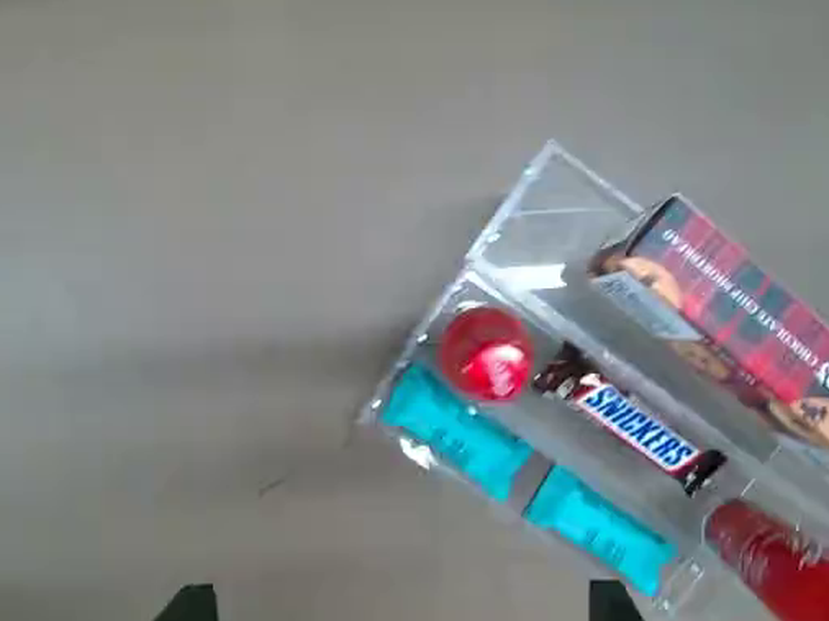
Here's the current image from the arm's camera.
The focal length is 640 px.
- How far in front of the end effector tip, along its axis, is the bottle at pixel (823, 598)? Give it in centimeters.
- Close to 17.0 cm.
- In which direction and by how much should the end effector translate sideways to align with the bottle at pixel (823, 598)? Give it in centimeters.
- Estimate: 20.9 cm right.
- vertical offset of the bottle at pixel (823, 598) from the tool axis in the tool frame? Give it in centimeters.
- Move the gripper 9.1 cm down.
